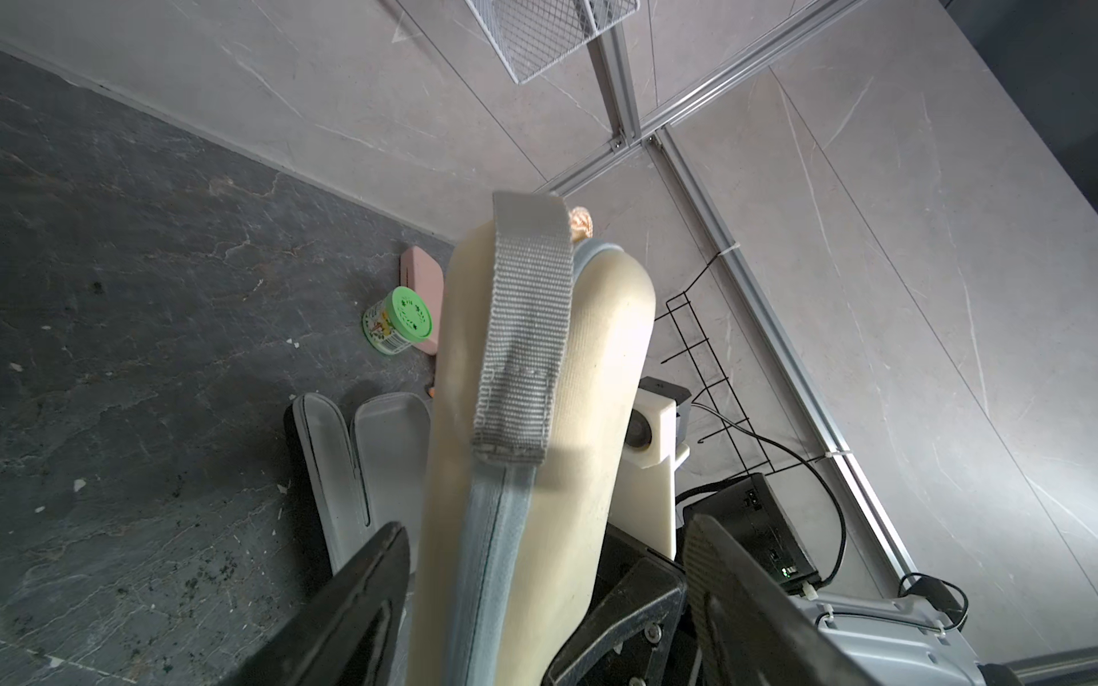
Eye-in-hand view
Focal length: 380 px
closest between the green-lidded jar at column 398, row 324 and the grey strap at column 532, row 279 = grey strap
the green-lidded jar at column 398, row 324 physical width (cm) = 7.9
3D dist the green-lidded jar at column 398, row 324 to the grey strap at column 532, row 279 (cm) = 40.0
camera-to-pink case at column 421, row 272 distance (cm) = 57.6
